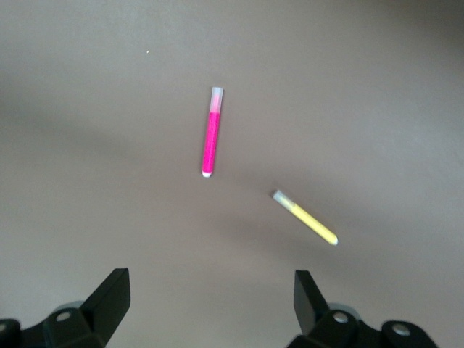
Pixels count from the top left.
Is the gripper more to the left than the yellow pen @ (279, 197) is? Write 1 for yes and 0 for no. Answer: 1
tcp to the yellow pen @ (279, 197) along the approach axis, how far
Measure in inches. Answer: Approx. 11.1 in.
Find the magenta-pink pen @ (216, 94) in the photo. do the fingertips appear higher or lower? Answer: Lower.
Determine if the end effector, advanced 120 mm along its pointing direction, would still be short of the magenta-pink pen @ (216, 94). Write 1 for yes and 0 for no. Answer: 1
